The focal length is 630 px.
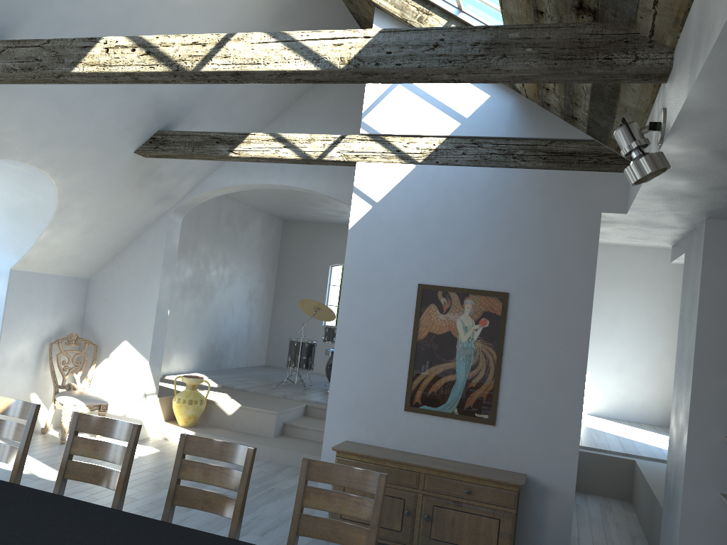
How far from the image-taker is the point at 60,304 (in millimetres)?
7371

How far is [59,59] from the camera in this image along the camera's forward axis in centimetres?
406

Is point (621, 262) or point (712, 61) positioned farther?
point (621, 262)

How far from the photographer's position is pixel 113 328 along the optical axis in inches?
299

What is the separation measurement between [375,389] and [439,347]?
651mm

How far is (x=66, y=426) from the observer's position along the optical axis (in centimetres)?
682

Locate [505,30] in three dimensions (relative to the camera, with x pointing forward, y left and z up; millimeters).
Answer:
(3188, -721, 1224)

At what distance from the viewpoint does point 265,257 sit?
1219 centimetres

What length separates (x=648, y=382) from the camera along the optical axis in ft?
34.3

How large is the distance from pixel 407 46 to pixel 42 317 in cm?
568

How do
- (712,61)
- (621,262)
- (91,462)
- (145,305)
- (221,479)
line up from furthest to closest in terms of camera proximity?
(621,262), (145,305), (91,462), (221,479), (712,61)

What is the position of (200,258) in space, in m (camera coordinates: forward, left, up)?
(10.06, 2.60, 0.22)

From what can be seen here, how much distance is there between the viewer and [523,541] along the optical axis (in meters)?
4.78

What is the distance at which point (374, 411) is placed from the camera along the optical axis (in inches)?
206

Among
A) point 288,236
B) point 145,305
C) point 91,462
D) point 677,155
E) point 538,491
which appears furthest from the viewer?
point 288,236

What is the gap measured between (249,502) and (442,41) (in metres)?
4.23

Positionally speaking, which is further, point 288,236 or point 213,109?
point 288,236

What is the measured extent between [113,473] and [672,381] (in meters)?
9.40

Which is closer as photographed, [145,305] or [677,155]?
[677,155]

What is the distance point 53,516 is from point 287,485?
144 inches

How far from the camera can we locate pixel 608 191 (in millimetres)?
4830

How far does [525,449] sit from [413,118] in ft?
9.34

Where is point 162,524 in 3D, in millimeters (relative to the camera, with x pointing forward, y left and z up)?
(2837, 907, -1137)
